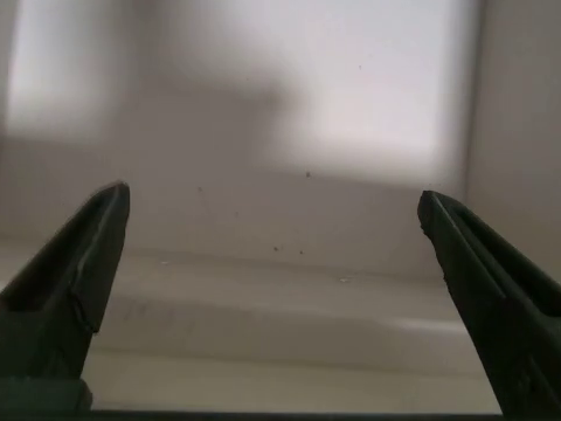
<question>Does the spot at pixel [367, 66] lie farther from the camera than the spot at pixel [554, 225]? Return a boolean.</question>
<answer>true</answer>
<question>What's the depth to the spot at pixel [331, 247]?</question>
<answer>0.277 m</answer>
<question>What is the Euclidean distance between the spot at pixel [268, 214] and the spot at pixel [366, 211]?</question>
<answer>0.072 m</answer>
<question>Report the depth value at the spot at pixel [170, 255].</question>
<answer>0.255 m</answer>
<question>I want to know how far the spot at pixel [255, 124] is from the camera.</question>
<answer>0.266 m</answer>
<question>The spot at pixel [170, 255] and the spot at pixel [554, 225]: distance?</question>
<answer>0.227 m</answer>
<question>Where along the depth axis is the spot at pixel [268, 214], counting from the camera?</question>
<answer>0.269 m</answer>
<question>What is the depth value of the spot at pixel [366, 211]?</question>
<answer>0.283 m</answer>
